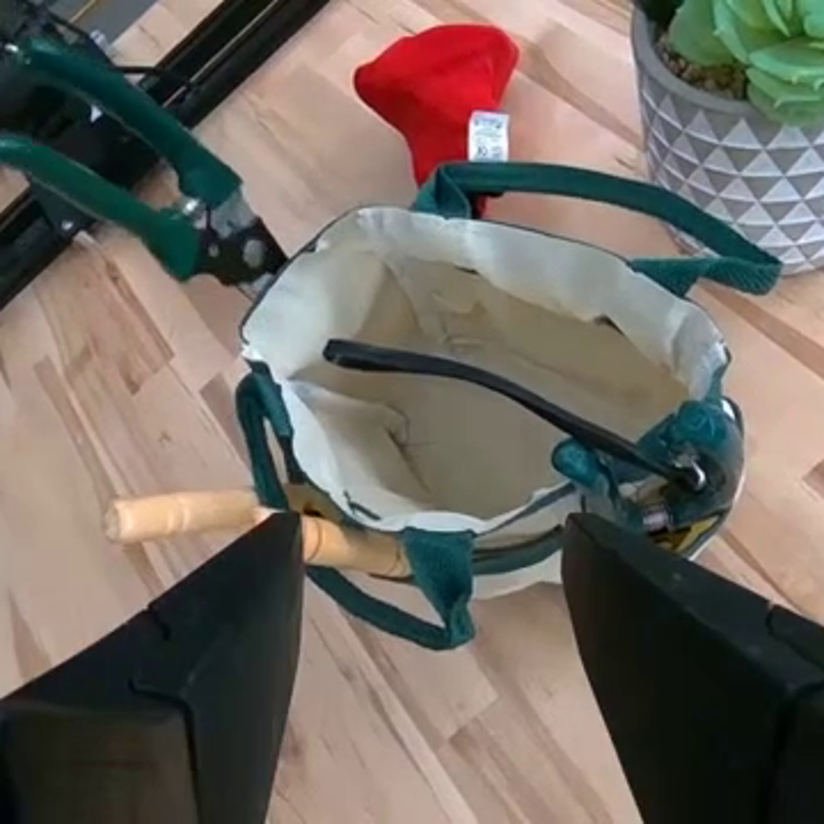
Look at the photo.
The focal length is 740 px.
**Question:** Determine whether the gripper fingers lie to the left or right of the small white tag @ (486, 122) in image coordinates.
**Answer:** left

**Question:** Is the red glove @ (436, 81) too far for the gripper's fingertips, given they can travel 9 inches at most? Answer yes or no.
**Answer:** yes

